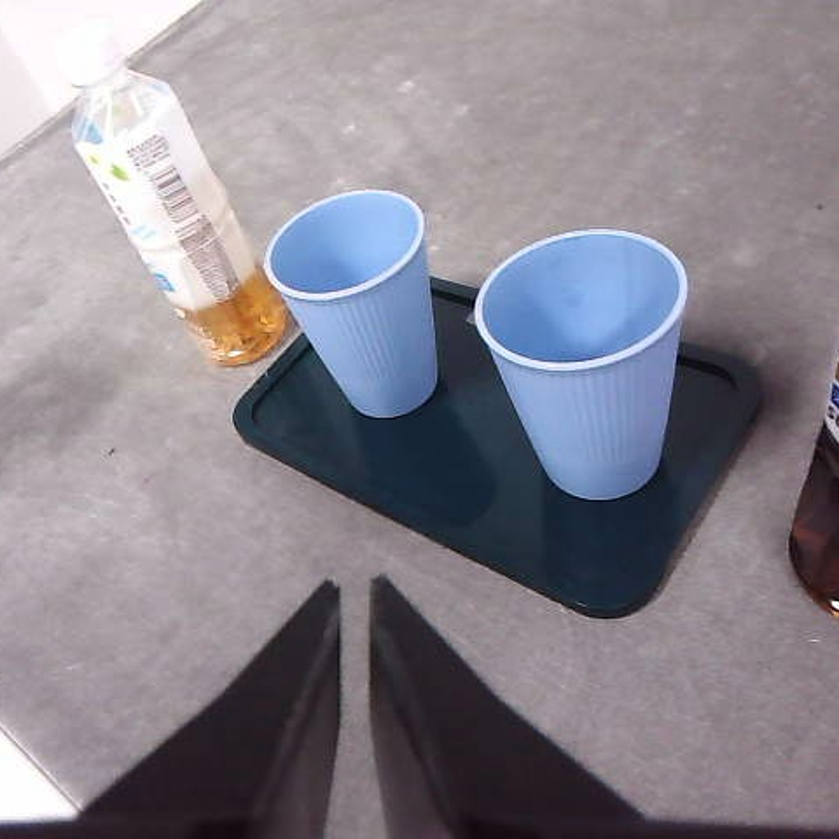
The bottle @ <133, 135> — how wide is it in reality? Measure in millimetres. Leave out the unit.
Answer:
62
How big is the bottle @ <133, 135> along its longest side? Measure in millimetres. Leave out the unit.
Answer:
211
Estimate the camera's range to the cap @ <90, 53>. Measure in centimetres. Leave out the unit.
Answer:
40.3
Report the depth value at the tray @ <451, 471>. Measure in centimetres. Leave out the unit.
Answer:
41.7
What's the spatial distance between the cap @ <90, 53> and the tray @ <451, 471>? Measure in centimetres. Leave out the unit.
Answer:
28.4
